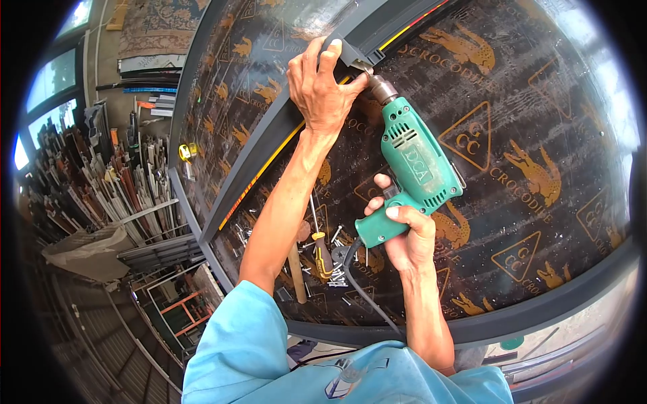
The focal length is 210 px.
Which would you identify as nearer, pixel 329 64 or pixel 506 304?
pixel 329 64

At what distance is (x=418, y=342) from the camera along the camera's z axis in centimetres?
25.0

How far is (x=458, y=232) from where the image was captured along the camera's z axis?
26.3 cm

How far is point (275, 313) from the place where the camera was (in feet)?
0.78

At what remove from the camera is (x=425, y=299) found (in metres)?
0.25

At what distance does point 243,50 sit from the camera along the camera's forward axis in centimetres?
40.9

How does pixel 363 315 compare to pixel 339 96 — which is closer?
pixel 339 96

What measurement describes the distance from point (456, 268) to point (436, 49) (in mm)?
333

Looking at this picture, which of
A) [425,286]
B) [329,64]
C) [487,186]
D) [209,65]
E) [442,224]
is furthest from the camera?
[209,65]

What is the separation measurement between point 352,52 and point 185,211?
1240 millimetres

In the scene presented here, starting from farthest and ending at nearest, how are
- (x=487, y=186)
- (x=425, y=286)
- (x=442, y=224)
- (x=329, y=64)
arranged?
1. (x=442, y=224)
2. (x=425, y=286)
3. (x=487, y=186)
4. (x=329, y=64)

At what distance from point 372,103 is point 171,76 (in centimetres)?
198.7

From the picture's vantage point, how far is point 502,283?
227 millimetres

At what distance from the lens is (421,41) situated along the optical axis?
205 millimetres

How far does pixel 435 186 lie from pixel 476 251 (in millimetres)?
142

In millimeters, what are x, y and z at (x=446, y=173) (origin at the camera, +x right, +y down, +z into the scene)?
(138, -30, 217)

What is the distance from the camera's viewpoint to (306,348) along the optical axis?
193.8 centimetres

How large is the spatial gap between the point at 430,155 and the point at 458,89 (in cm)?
10.7

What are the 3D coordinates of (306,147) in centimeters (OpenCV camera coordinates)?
(-3.4, -7.1, 28.2)

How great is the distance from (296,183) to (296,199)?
2.3cm

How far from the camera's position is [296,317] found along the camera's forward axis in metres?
0.67

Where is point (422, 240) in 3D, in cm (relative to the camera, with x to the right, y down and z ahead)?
(11.3, 5.1, 23.2)
